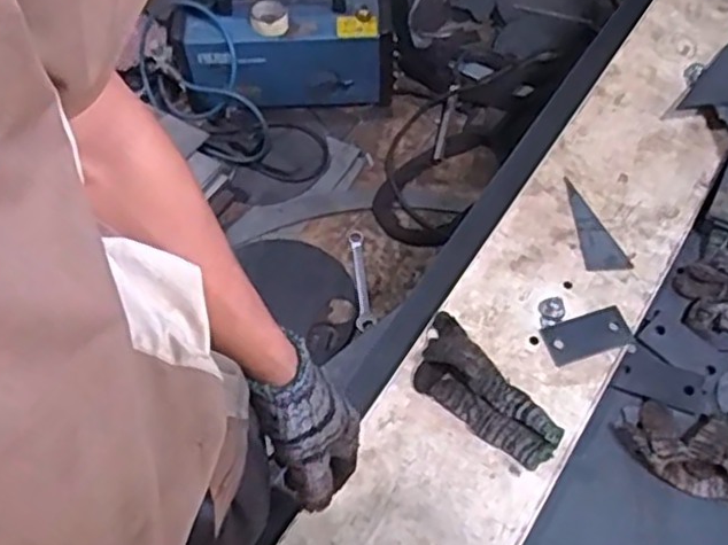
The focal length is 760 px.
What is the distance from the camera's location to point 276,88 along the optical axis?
2.27m

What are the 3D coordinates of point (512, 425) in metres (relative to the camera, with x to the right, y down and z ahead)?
(0.161, 0.165, 0.815)

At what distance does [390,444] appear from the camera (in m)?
0.83

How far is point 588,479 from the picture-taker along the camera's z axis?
81.6 centimetres

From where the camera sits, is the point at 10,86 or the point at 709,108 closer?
the point at 10,86

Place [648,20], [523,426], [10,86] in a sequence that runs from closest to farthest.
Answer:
[10,86] < [523,426] < [648,20]

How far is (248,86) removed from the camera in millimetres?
2281

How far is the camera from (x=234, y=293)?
51.8 centimetres

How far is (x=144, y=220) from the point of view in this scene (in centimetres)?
44.9

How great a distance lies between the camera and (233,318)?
0.53m

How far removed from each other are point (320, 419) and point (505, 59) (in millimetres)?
1944

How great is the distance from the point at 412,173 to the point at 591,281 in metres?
1.31

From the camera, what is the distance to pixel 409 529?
78.1cm

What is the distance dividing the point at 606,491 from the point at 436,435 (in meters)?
0.19

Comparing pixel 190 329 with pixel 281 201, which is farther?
pixel 281 201

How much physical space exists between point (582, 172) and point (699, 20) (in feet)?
1.27

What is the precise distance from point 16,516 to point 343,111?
82.84 inches

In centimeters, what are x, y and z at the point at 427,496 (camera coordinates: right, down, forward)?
(6.7, 23.6, 79.6)

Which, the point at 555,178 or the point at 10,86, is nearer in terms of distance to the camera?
the point at 10,86

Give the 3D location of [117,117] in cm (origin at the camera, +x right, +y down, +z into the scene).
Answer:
(-13.3, -8.4, 41.2)

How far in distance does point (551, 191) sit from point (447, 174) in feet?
3.84

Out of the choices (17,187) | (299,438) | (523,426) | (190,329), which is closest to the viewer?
(17,187)

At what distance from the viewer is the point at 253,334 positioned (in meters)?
0.55
